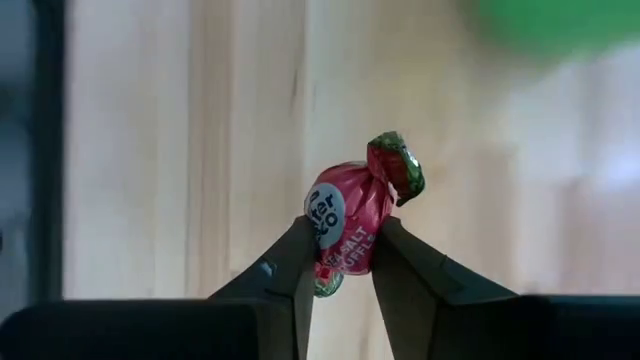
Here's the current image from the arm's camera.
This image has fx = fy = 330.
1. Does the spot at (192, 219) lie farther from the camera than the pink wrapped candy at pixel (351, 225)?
yes
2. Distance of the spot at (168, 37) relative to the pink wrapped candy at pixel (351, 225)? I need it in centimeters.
Straight line: 16.0 centimeters.
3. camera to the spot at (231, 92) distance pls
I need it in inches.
The depth is 7.3 inches.
